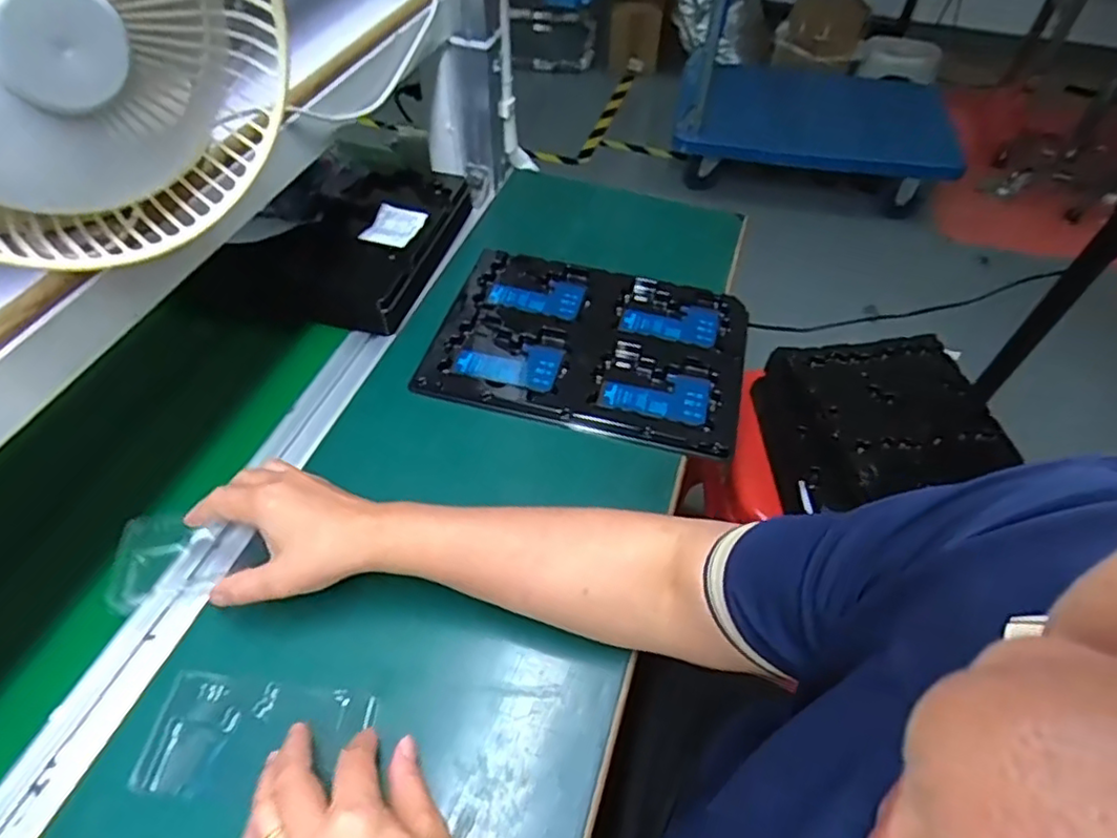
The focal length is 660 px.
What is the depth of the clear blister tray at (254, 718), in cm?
40.8
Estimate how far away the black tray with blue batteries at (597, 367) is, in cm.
64.8
